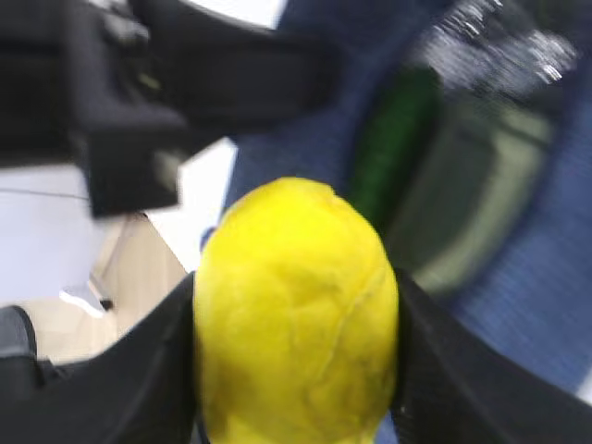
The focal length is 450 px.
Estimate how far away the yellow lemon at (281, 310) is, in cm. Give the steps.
True size: about 4.4 cm
Edges: (194, 310), (397, 310)
Apparent size = 397 - 194 = 203 px
Distance from the camera = focal length * true size / apparent size = 450 * 4.4 / 203 = 9.8 cm
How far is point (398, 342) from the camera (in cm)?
10.1
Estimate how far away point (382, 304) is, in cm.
9.6
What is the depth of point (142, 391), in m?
0.071
